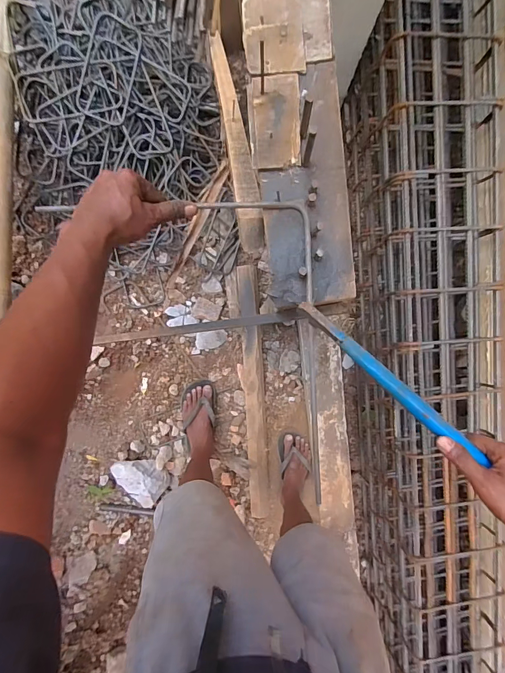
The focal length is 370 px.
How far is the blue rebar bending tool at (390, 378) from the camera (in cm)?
45.5
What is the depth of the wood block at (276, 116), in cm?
50.3
